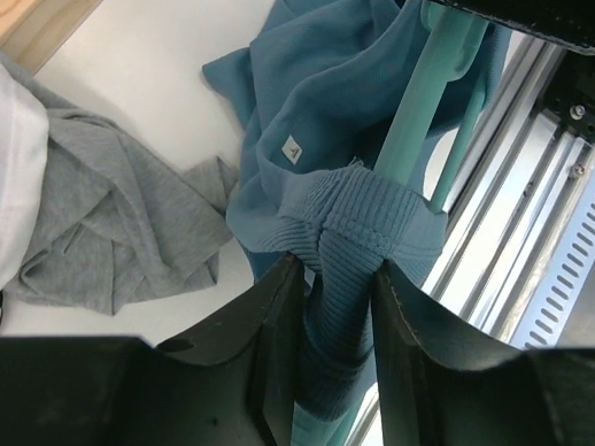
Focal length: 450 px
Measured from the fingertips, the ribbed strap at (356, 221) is 3.1 cm away.
